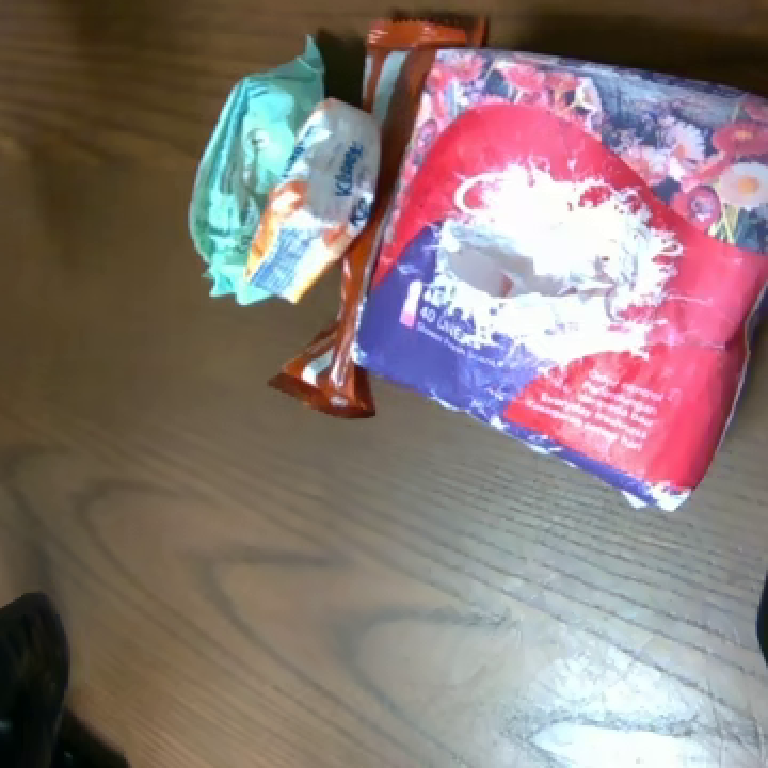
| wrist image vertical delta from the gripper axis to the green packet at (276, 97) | 60 millimetres up |
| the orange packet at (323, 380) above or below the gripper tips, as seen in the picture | above |
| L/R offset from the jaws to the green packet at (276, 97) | 48 millimetres left |
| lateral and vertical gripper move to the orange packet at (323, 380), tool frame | 30 millimetres left / 51 millimetres down |
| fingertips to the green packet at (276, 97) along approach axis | 229 millimetres |
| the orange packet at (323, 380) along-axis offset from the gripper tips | 195 millimetres |
